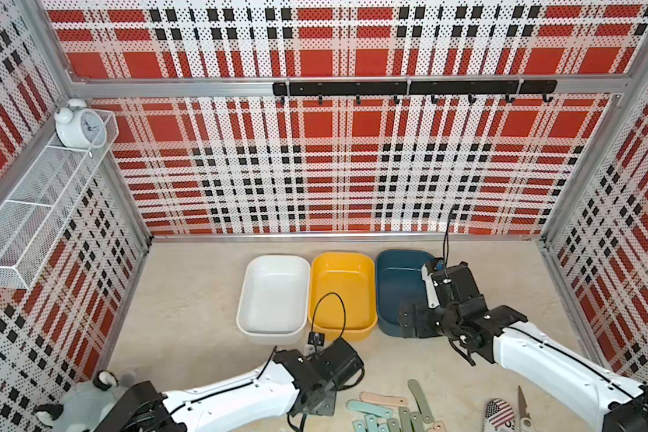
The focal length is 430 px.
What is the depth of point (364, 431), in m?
0.872
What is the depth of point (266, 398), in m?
0.548
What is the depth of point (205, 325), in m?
1.075
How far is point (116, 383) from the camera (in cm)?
75.6
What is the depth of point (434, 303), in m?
0.726
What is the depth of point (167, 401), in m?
0.473
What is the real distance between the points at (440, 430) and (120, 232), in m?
0.955
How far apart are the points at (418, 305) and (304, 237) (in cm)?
60.7
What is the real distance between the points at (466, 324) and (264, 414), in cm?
32.4
